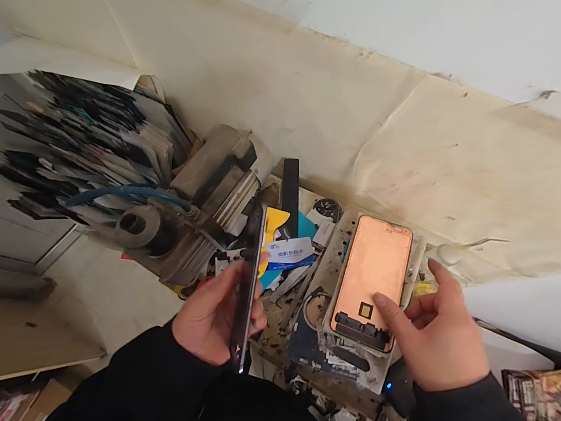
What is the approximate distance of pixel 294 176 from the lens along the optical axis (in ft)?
1.714

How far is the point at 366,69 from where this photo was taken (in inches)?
12.31

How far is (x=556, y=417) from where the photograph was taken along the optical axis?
64.1cm

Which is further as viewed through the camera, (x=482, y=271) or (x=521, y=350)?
(x=521, y=350)

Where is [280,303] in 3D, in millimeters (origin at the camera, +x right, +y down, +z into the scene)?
(-1, 167, 427)

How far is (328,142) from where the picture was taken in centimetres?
45.9

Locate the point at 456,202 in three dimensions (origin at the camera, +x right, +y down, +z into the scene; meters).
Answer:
(0.311, -0.013, 0.423)

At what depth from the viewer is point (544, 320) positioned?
2.567 feet

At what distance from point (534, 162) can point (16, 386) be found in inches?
71.31

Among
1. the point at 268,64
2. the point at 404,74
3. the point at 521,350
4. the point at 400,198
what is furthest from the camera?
the point at 521,350

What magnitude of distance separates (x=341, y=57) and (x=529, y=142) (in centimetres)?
25.3

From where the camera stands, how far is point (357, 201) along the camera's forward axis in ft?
1.789

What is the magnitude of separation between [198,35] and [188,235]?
0.353 meters

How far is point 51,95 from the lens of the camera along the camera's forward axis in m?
0.746

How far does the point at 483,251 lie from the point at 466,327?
0.345m

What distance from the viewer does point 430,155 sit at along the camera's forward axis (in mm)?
371

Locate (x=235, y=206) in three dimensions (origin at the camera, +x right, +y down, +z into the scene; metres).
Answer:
(-0.077, -0.007, 0.405)

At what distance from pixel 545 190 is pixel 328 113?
0.321 meters

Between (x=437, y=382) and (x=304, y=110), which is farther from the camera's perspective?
(x=304, y=110)

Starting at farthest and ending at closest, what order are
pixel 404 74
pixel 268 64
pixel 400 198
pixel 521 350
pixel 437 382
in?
pixel 521 350 → pixel 400 198 → pixel 268 64 → pixel 404 74 → pixel 437 382

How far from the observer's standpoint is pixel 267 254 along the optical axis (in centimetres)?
44.2

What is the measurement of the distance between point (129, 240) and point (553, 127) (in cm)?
49.7

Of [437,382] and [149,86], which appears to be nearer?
[437,382]
